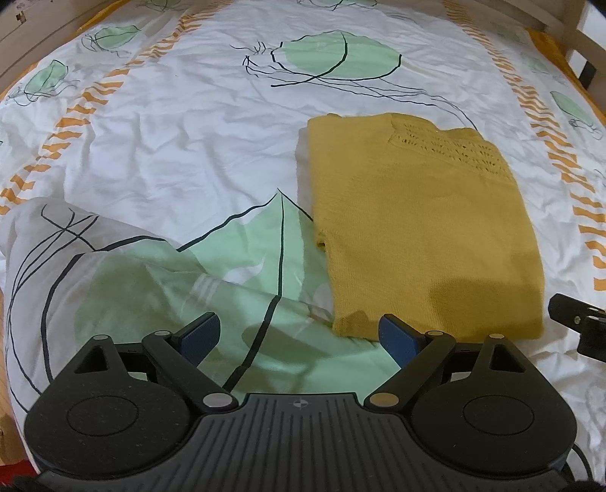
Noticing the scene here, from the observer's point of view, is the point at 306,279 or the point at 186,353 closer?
the point at 186,353

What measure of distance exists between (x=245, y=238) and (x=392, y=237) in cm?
11.5

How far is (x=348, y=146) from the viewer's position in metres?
0.240

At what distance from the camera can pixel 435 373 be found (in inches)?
2.83

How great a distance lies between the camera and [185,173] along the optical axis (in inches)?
10.44

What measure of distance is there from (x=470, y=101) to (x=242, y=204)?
0.388 meters

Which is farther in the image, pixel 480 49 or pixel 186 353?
pixel 480 49

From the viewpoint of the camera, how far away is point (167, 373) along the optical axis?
69 mm

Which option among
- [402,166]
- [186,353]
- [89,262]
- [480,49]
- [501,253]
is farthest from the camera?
[480,49]

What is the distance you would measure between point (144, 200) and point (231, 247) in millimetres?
115

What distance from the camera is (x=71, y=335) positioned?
4.59 inches

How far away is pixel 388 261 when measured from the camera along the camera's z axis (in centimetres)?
18.2

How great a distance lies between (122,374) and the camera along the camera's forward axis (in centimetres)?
6.2

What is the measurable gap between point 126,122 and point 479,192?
0.447 m

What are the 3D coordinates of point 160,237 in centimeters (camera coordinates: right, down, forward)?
(-12.4, -1.3, 22.9)

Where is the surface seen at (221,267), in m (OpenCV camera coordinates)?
(-0.062, 0.012, 0.216)

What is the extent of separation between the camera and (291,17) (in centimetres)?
52.8

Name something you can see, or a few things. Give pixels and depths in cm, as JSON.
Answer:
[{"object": "rumpled white duvet cover", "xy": [181, 151], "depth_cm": 28.2}]
